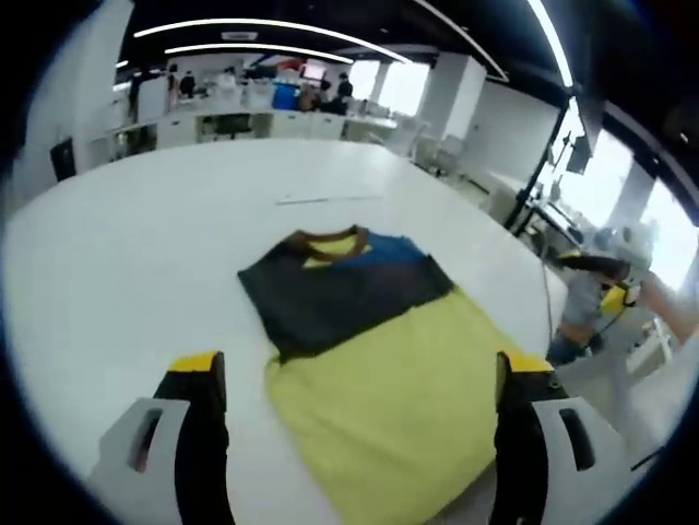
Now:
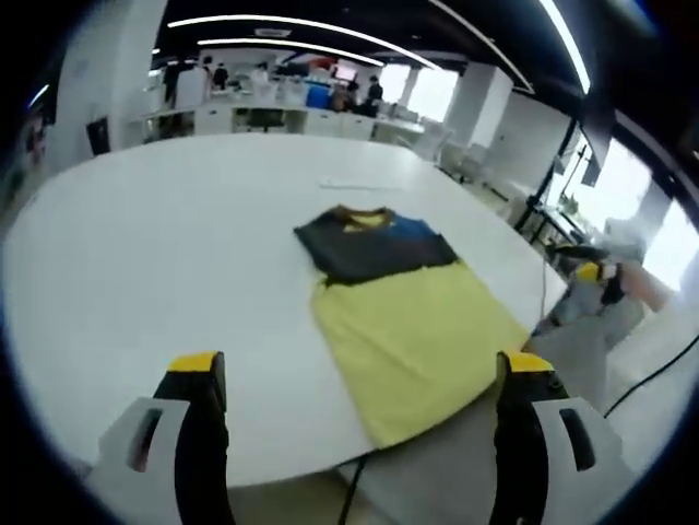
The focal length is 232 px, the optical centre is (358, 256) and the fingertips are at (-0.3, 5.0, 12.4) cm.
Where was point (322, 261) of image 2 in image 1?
[274, 325]
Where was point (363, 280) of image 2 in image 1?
[330, 345]
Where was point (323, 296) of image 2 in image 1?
[278, 378]
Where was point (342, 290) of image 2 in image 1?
[302, 364]
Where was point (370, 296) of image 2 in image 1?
[341, 365]
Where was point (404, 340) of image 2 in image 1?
[387, 420]
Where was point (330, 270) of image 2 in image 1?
[285, 338]
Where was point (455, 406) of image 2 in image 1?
[459, 487]
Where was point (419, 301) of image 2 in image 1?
[405, 357]
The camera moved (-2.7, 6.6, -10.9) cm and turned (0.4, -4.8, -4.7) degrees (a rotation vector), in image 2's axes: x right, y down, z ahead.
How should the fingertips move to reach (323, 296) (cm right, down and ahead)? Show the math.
Match in image 1: (278, 378)
Lens distortion: too large to triangulate
Depth ≈ 32.5 cm
Right of the camera = (x − centre x) × depth / focal length = (323 − 358) × 32.5 / 232 = -4.9 cm
Down from the camera = (y − centre y) × depth / focal length = (296 − 256) × 32.5 / 232 = 5.6 cm
Offset = (right, down, depth) − fingertips = (-4.9, 5.6, 32.5) − (-0.3, 5.0, 12.4) = (-4.6, 0.6, 20.1) cm
Would closing now pinch that exact spot? no
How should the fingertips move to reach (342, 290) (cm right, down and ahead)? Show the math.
Match in image 1: (302, 364)
Lens distortion: too large to triangulate
Depth ≈ 34.4 cm
Right of the camera = (x − centre x) × depth / focal length = (342 − 358) × 34.4 / 232 = -2.4 cm
Down from the camera = (y − centre y) × depth / focal length = (290 − 256) × 34.4 / 232 = 5.0 cm
Offset = (right, down, depth) − fingertips = (-2.4, 5.0, 34.4) − (-0.3, 5.0, 12.4) = (-2.1, 0.0, 22.0) cm
Would closing now pinch that exact spot? no
